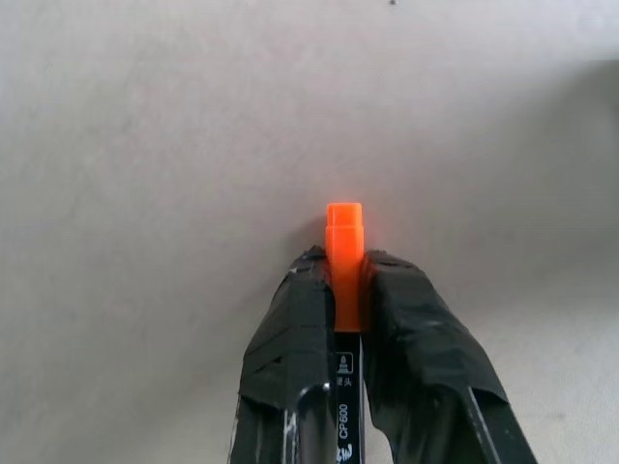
1. Range to point column 93, row 356?
~98 mm.
2. Tell me if point column 420, row 172 is beyond 40 mm from the camera. Answer yes or no.
Yes.
3. Where along the depth axis is point column 94, row 18, counting from the camera?
~106 mm.
4. What's the distance between point column 416, row 155 and point column 461, row 239?
~26 mm.
5. Any idea how far point column 93, row 356 is from point column 94, row 18?
~93 mm.
6. Please determine how far apart point column 420, row 172 and point column 429, row 80 are.
~26 mm.
7. Given point column 429, row 80 and point column 459, row 339, return the one closer to the camera.
Point column 459, row 339.
